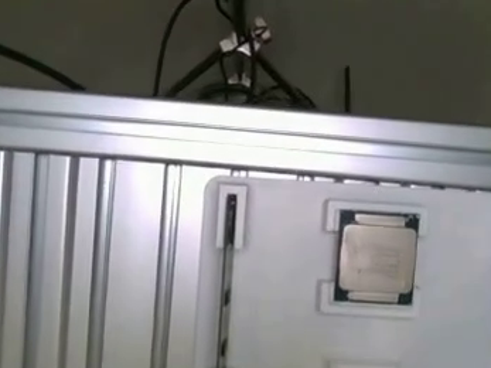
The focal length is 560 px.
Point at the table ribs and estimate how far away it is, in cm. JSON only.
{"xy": [37, 289], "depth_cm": 33.7}
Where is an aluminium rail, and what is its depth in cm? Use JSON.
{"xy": [67, 118], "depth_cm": 33.4}
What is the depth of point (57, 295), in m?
0.34
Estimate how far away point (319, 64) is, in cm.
116.9
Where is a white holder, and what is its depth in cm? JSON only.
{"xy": [435, 333], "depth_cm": 32.9}
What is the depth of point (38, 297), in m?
0.34
